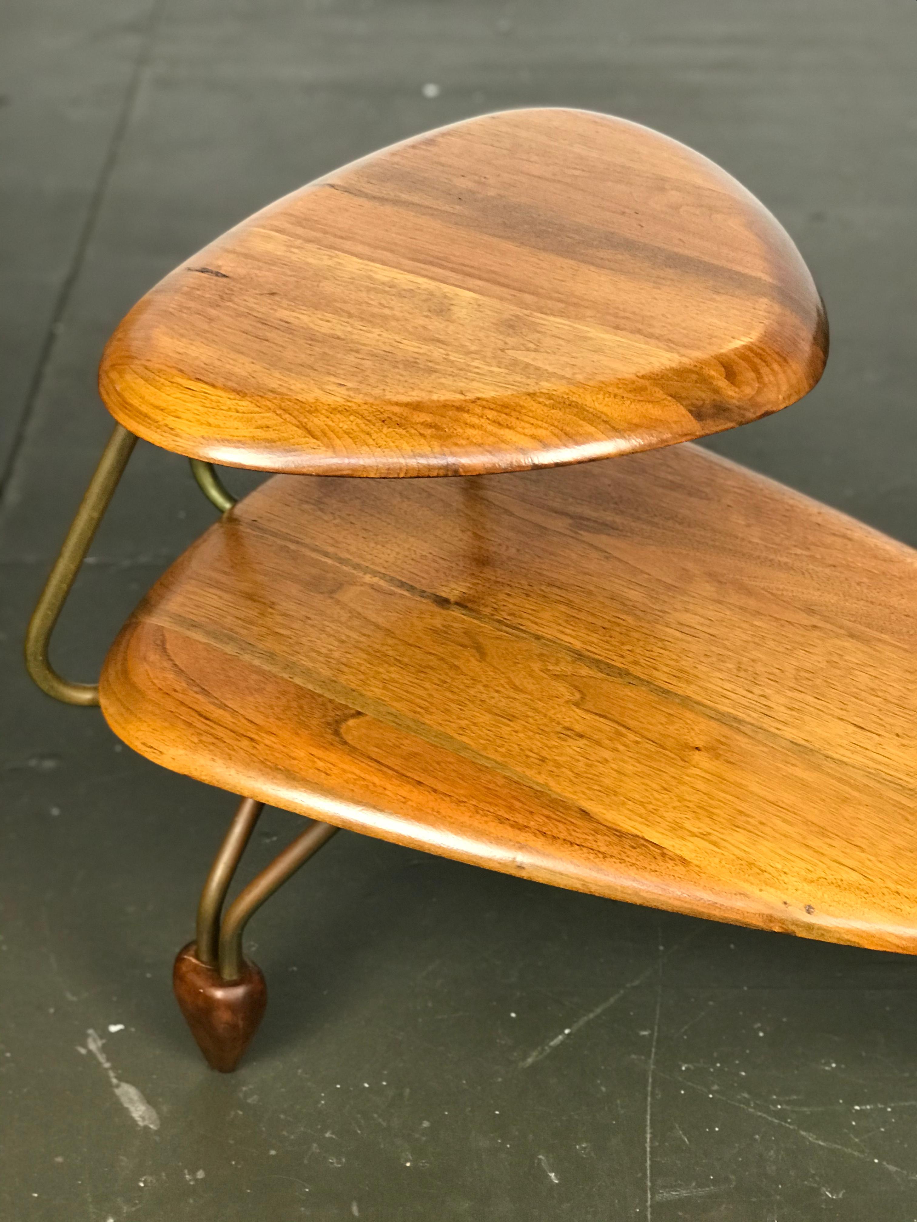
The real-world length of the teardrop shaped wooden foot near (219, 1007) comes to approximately 0.08 m.
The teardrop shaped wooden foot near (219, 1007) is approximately 0.06 m in width.
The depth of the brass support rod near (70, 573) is 1.39 m.
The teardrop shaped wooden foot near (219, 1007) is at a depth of 1.45 m.
